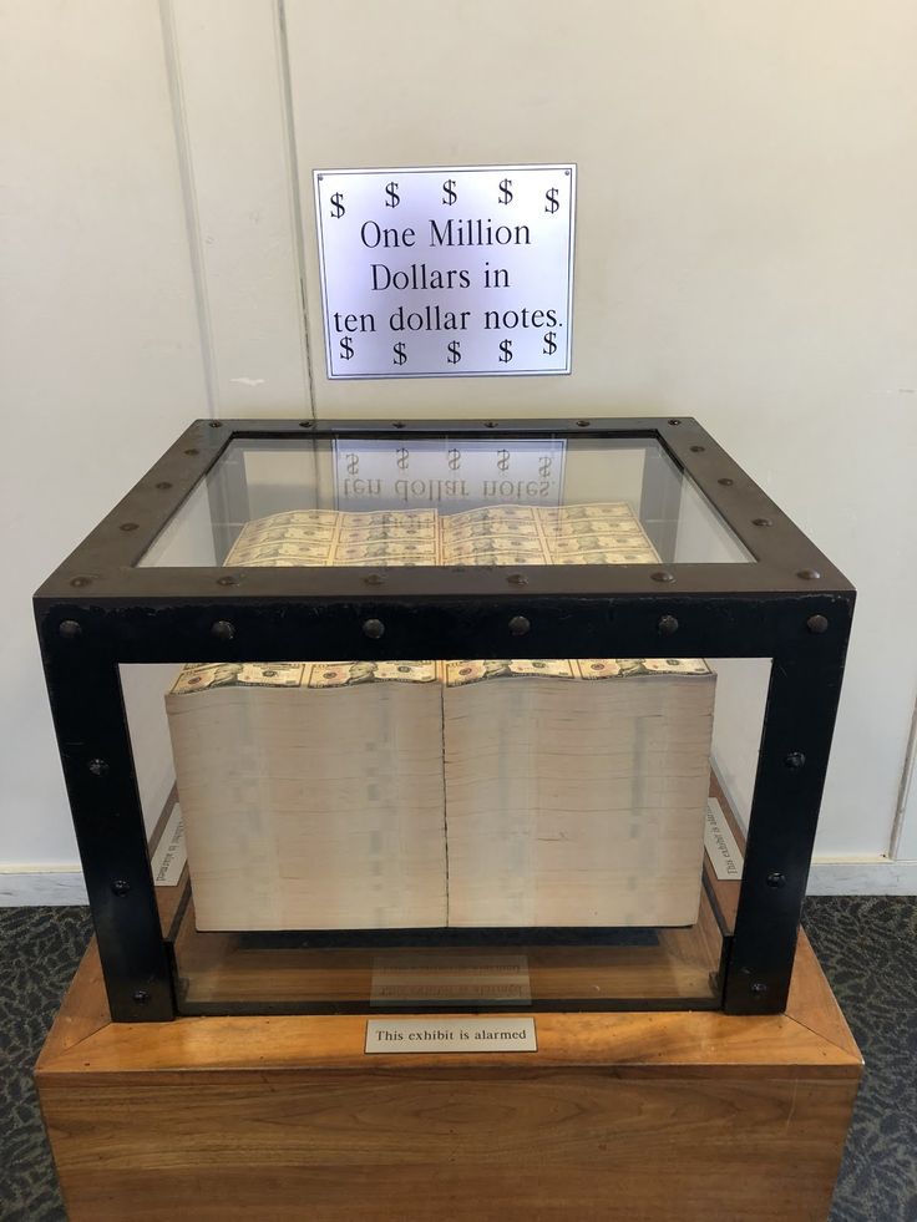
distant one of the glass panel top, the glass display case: The glass panel top.
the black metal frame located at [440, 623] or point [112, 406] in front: The black metal frame located at [440, 623].
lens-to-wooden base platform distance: 167 cm.
